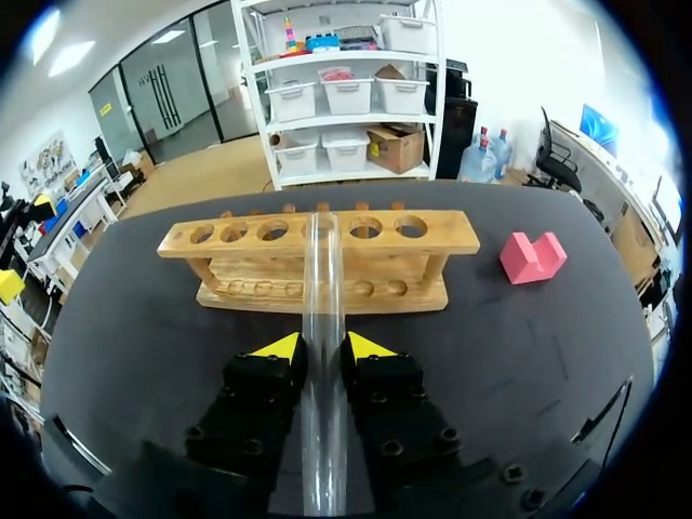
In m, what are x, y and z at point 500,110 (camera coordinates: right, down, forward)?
(1.528, -1.284, 1.345)

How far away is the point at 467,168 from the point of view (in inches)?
52.22

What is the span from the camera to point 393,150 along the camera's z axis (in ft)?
4.43

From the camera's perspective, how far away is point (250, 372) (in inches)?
2.63

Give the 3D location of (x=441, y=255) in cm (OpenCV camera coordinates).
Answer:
(7.7, 0.3, 14.8)

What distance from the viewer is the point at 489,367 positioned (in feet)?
0.46

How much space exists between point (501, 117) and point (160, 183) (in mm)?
3988

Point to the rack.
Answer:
(416,229)

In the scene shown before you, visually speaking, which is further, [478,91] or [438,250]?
[478,91]

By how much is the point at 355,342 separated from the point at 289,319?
4.39 inches

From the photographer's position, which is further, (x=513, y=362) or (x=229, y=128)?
(x=229, y=128)

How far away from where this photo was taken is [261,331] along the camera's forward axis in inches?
7.40

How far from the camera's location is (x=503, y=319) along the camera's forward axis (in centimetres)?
16.7

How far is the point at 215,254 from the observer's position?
0.15 meters

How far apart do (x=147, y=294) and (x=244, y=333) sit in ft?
0.54

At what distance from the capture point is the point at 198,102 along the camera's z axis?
2.36 m

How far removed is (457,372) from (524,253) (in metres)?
0.13

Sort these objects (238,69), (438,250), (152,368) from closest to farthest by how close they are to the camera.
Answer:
(438,250) → (152,368) → (238,69)

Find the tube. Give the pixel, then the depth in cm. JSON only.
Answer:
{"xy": [322, 261], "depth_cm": 11.7}
